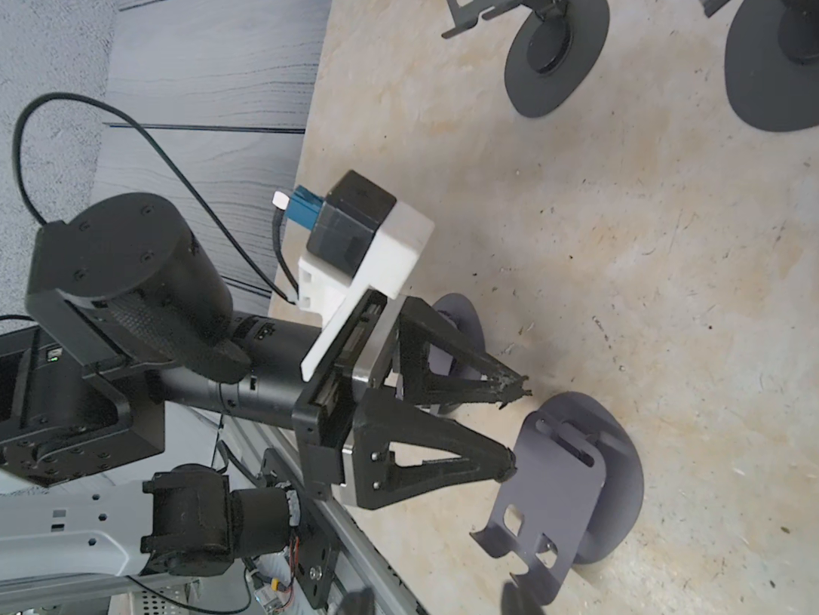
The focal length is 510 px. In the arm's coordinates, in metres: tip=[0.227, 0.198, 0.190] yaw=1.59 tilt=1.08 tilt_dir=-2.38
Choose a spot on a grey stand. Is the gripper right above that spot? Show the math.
Grey stand: at (558, 45)
Where the gripper would land: (793, 523)
Gap right in the picture ≈ -0.092 m
Gap up in the picture ≈ 0.261 m
Picture right, in the arm's axes = (cos(yaw), sin(yaw)) = (cos(1.59), sin(1.59)) = (-0.019, 1.000)
Picture up, in the arm's axes = (-sin(yaw), cos(yaw)) = (-1.000, -0.019)
Move = gap right * picture right + gap up * picture up = -0.092 * (-0.019, 1.000) + 0.261 * (-1.000, -0.019) = (-0.259, -0.097) m
Goal = tip + move = (0.227, 0.198) + (-0.259, -0.097) = (-0.032, 0.101) m
Distance to move = sqrt((-0.259)^2 + (-0.097)^2) = 0.277 m
Lined up (within 0.02 m)? 0.277 >= 0.02, so no
